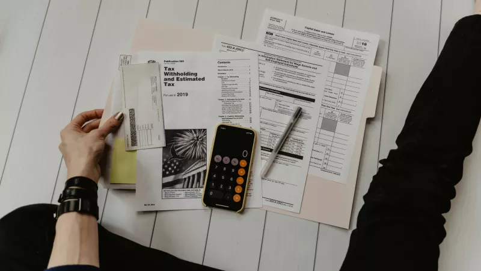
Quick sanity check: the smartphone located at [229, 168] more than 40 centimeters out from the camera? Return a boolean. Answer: true
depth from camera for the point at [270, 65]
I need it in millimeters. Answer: 835 millimeters
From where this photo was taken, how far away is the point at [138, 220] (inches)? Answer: 31.6 inches
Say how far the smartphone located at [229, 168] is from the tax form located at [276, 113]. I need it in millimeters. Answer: 125 millimeters
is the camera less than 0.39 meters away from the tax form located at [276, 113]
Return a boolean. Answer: false
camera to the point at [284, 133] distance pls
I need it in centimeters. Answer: 81.2 centimeters
